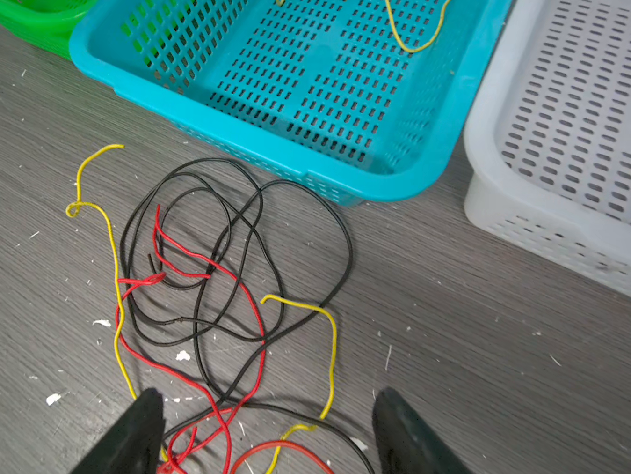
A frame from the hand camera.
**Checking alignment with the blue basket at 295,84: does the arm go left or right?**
Right.

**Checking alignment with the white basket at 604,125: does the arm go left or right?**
Right.

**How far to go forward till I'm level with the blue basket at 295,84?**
Around 27.1 cm.

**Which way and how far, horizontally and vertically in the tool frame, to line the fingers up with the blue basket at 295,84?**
Right: 1.8 cm / up: 6.3 cm.

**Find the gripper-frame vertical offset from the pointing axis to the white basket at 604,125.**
Up: 4.0 cm.

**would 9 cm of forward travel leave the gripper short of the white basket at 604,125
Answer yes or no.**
Yes.

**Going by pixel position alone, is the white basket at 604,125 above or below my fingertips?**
Above.

